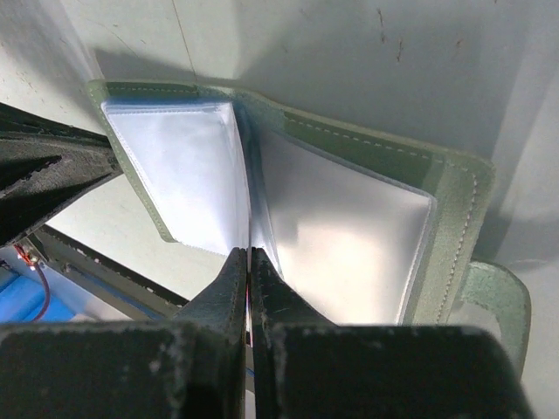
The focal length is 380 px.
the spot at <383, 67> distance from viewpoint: 10.1 centimetres
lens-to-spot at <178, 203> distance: 18.1 centimetres
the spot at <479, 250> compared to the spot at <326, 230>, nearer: the spot at <479, 250>
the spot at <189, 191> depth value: 17.1 centimetres
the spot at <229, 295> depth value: 9.3 centimetres
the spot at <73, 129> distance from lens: 17.3 centimetres
